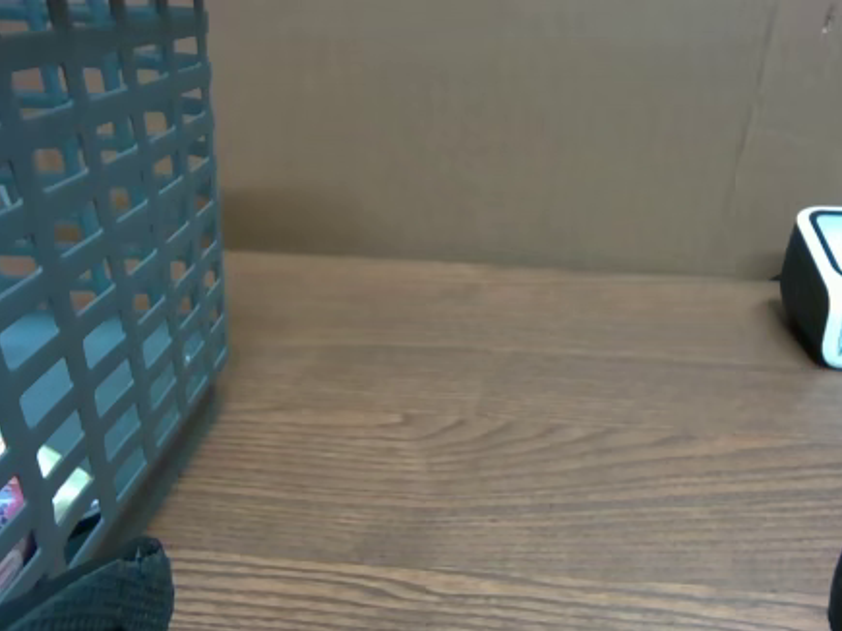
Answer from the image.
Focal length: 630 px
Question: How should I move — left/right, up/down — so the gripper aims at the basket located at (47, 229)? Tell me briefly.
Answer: 136mm to the left and 21mm up, then it's aligned.

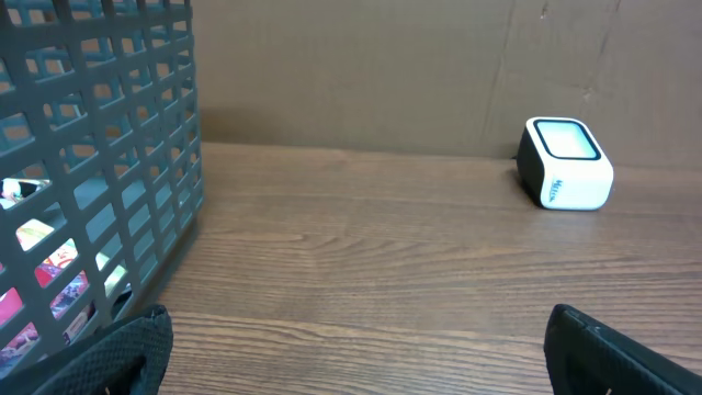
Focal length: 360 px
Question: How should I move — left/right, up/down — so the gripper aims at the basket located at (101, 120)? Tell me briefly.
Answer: 137mm to the left and 26mm up, then it's aligned.

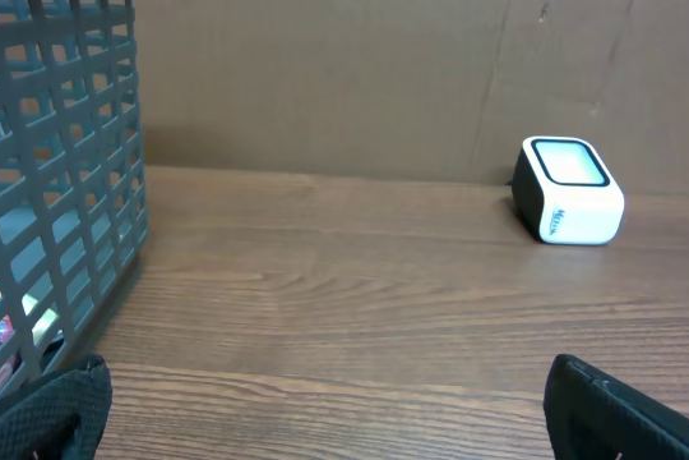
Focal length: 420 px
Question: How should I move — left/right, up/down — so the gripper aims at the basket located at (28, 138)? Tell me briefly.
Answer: 136mm to the left and 27mm up, then it's aligned.

